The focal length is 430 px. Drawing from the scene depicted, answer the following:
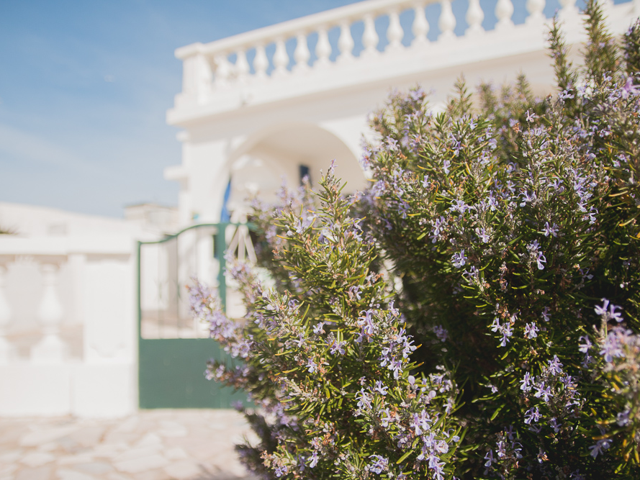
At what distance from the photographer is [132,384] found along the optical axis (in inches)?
185

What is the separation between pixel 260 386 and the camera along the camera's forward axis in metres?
1.69

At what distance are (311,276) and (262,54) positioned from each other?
7605 millimetres

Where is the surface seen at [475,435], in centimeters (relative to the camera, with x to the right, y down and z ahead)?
(47, 60, 131)

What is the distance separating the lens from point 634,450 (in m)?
0.78

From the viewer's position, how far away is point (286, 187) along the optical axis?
195 cm

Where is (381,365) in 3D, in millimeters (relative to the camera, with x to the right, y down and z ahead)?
(156, 320, 1097)

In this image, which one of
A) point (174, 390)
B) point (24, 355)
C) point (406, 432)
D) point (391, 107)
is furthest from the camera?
point (24, 355)

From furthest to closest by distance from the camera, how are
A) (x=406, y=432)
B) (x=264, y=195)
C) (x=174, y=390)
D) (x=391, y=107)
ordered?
(x=264, y=195), (x=174, y=390), (x=391, y=107), (x=406, y=432)

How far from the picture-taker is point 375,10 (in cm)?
685

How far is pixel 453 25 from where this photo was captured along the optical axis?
6.36 meters

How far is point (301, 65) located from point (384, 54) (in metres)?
1.50

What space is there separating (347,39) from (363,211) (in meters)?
6.35

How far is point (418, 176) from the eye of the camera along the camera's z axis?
1.24 m

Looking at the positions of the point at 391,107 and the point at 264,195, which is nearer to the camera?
the point at 391,107

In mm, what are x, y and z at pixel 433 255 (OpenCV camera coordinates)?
(354, 49, 1338)

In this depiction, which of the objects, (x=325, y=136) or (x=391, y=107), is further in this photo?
(x=325, y=136)

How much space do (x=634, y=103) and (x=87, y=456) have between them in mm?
4336

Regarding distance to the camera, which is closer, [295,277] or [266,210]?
[295,277]

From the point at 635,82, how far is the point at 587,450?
128cm

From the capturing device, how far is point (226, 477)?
3.24 metres

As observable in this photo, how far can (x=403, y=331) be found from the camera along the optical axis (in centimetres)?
111

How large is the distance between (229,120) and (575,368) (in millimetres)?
7935
